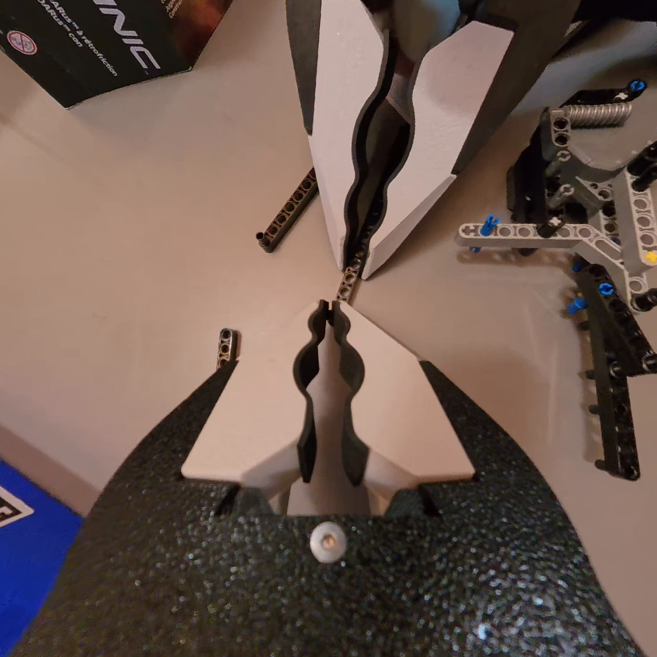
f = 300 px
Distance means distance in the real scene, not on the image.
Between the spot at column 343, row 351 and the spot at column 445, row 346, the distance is 0.079 m.
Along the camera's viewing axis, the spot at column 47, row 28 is 0.166 m out.
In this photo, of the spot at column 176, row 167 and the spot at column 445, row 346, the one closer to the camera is the spot at column 445, row 346.
